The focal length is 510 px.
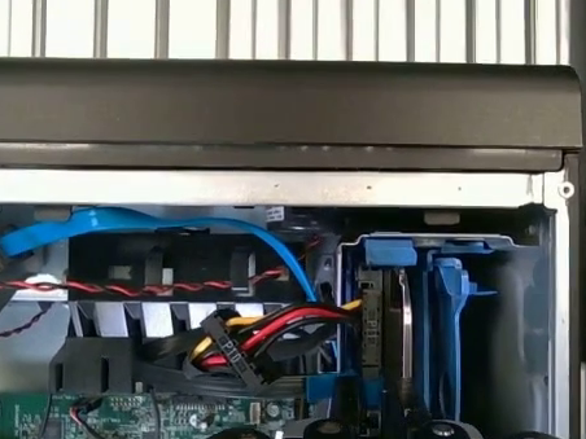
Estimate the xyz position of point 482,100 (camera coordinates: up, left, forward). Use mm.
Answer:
(38, -60, 159)

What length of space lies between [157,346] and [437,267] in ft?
0.43

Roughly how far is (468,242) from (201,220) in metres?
0.10

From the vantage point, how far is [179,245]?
0.23 meters

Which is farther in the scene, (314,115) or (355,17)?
(355,17)

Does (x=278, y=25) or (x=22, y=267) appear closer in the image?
(x=22, y=267)

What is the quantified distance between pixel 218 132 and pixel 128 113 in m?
0.03

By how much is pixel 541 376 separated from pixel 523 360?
20mm

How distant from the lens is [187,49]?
34.8 centimetres

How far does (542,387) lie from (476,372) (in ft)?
0.17

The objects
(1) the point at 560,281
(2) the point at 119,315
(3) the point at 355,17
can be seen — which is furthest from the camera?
(3) the point at 355,17

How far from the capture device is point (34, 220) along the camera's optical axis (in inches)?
7.58

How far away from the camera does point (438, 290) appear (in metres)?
0.20

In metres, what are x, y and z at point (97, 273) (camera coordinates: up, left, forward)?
(-0.024, 0.086, 0.232)

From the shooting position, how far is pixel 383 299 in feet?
0.57

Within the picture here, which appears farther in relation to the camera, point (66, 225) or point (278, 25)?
point (278, 25)

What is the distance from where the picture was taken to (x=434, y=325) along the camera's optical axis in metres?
0.20

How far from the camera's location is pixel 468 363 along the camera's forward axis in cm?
21.4

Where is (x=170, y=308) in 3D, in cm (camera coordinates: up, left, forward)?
(-4.0, 5.4, 22.9)

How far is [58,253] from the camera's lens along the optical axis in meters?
0.23

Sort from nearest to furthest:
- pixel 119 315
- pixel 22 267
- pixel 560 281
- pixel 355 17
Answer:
pixel 560 281 → pixel 22 267 → pixel 119 315 → pixel 355 17

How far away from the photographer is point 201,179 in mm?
162

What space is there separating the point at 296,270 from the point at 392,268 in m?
0.05
